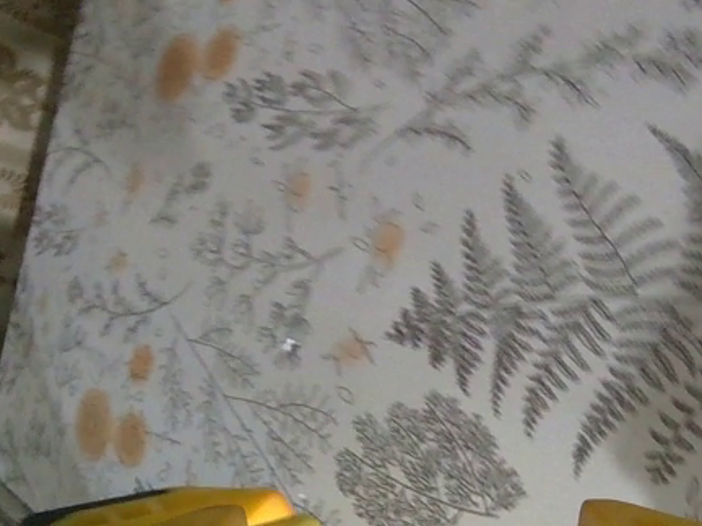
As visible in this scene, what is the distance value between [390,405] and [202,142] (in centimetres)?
18.1

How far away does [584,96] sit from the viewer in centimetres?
19.4

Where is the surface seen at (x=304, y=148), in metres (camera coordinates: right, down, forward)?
(-0.019, -0.049, 0.279)

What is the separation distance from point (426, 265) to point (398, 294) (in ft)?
0.050

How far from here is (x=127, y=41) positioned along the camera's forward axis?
41.1 centimetres

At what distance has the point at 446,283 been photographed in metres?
0.217

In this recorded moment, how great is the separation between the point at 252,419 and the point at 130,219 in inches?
6.13

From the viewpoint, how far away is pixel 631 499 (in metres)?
0.162

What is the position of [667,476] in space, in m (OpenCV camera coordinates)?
(0.083, 0.056, 0.157)

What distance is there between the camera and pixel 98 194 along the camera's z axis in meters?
0.401

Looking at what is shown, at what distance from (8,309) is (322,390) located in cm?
38.5

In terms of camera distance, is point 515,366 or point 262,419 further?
point 262,419

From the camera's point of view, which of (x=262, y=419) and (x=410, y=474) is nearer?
(x=410, y=474)

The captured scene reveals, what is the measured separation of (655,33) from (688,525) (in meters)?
0.154

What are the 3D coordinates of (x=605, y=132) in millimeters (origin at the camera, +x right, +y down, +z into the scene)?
(77, -39, 187)

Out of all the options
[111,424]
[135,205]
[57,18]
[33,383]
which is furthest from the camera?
[57,18]

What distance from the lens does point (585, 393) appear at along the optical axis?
176 mm

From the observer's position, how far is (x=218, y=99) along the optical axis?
33.1cm

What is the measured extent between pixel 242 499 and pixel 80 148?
0.320 m

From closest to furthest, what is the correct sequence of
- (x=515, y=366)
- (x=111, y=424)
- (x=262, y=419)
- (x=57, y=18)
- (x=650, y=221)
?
(x=650, y=221) < (x=515, y=366) < (x=262, y=419) < (x=111, y=424) < (x=57, y=18)

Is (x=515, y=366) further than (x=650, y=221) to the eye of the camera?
Yes

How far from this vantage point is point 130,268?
359 millimetres

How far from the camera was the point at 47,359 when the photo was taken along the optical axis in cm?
40.9
